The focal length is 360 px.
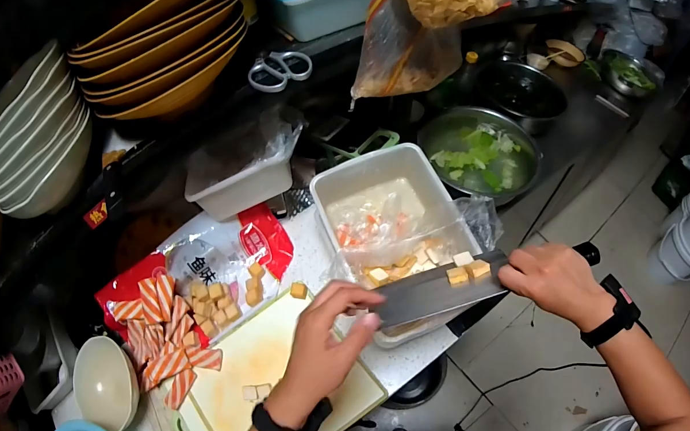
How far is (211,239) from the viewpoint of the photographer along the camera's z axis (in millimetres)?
660

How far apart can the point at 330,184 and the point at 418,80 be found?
249 mm

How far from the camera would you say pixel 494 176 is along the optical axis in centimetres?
80.6

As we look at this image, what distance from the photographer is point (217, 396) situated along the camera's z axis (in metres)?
0.563

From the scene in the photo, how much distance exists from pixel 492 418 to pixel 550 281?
1122 millimetres

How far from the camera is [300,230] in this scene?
0.738 metres

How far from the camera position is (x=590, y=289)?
0.315 m

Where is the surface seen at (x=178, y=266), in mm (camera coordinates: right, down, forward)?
(-329, 88, 634)

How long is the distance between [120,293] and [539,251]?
0.705m

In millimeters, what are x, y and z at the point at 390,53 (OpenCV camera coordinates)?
(62, -265, 533)

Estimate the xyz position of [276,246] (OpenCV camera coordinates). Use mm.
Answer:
(-140, 60, 707)

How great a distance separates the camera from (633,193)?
160.7 cm

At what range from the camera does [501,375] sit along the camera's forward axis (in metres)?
1.376

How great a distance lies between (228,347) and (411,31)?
2.085 feet

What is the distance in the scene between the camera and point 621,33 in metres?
1.063

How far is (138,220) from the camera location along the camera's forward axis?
2.110ft

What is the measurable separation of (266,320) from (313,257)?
0.157 m
